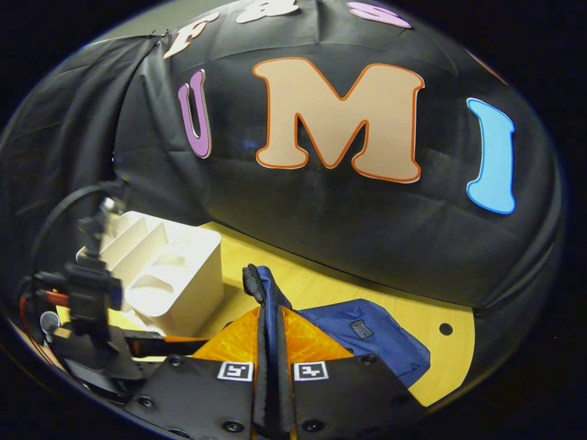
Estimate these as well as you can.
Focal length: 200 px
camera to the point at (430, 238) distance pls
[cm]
Roughly 40.3 cm
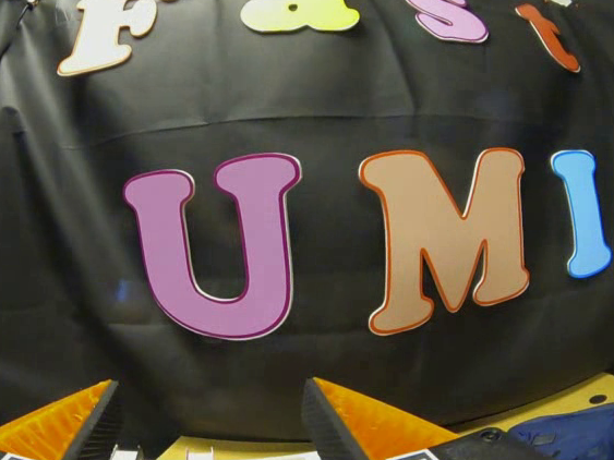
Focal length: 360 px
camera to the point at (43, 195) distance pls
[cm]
Roughly 49.2 cm
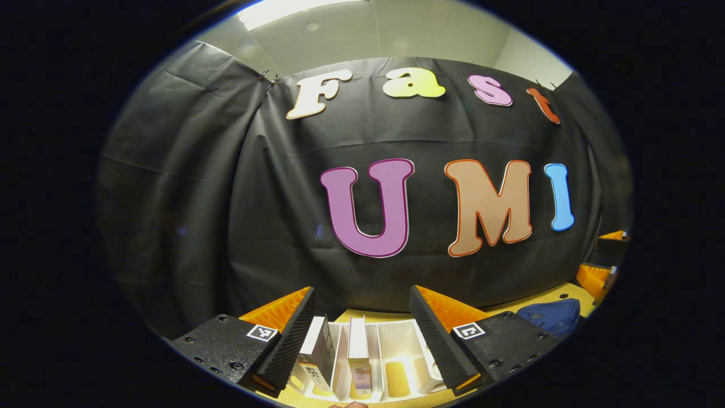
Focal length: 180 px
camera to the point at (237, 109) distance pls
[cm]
Roughly 52.4 cm
